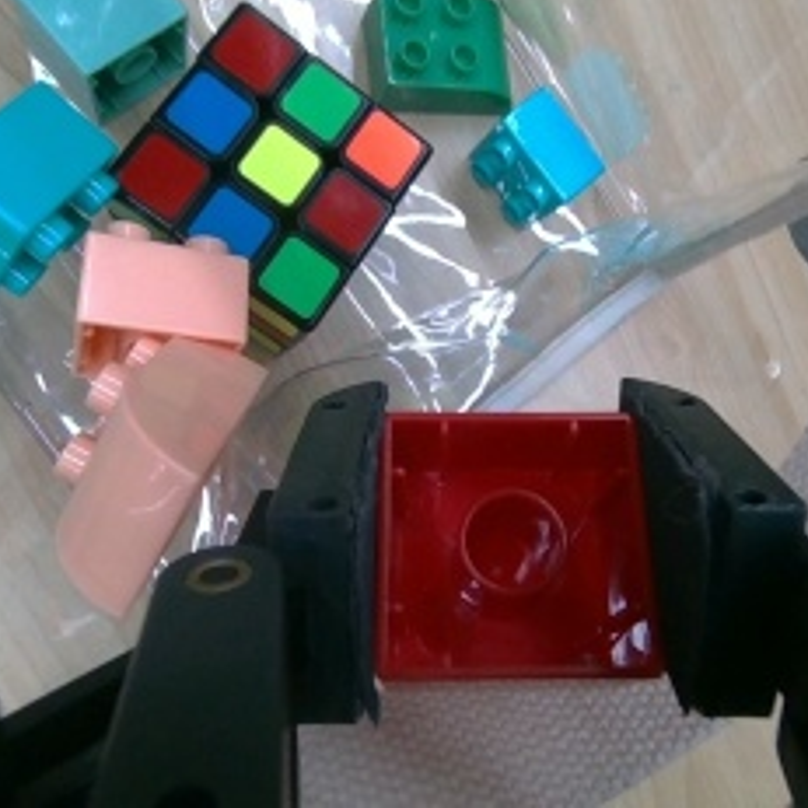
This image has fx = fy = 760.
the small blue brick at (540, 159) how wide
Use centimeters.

It measures about 3.2 cm.

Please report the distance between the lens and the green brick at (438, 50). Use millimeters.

It's 230 mm away.

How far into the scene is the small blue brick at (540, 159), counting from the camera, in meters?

Roughly 0.226 m.

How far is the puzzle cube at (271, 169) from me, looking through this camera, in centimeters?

That's 17.2 cm.

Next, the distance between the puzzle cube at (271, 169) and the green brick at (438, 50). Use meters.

About 0.087 m, straight-line.

